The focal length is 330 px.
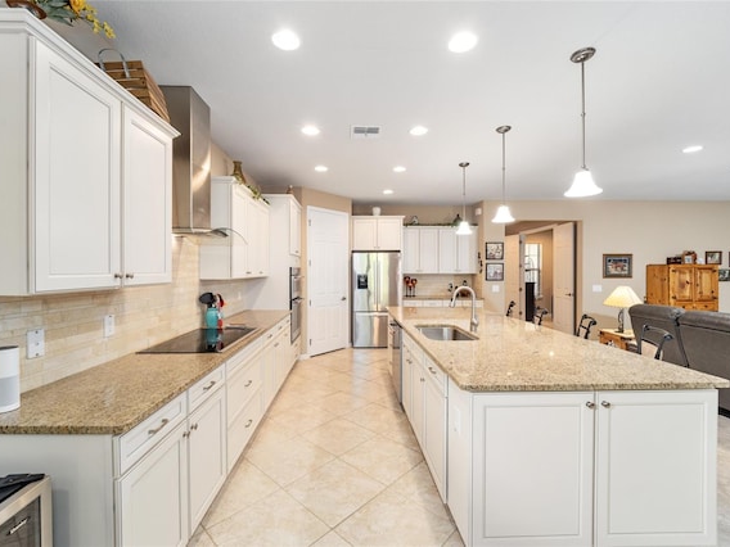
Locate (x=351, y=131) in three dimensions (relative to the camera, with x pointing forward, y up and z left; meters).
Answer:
(3.10, 1.32, 0.13)

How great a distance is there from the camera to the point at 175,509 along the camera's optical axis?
57.7 inches

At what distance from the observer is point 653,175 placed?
186 inches

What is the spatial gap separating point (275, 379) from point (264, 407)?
0.42 meters

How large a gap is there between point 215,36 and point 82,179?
1.10 metres

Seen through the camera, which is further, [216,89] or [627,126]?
[627,126]

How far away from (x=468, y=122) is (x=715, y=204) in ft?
22.0

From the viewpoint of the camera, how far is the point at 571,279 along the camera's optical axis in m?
6.51

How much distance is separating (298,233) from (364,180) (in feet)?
4.05

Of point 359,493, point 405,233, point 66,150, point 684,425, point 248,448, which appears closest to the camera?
point 66,150

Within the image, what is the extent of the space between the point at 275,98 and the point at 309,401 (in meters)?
2.86

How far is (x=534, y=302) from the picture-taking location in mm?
9319

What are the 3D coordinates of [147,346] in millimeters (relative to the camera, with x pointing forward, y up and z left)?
(2193, -486, 1464)

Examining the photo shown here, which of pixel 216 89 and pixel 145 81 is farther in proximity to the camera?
pixel 216 89

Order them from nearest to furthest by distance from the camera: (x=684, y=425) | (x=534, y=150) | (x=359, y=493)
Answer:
(x=684, y=425)
(x=359, y=493)
(x=534, y=150)

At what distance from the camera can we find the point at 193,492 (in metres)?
1.63

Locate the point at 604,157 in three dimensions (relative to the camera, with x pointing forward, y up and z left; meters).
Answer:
(3.95, 1.35, -2.77)

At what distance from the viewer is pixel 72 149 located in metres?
1.28

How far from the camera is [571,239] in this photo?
6.54 meters

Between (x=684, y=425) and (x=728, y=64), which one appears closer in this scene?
(x=684, y=425)

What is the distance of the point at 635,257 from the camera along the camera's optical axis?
6.39 m

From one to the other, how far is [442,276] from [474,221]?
1.26 metres

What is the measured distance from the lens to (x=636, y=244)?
6.40m
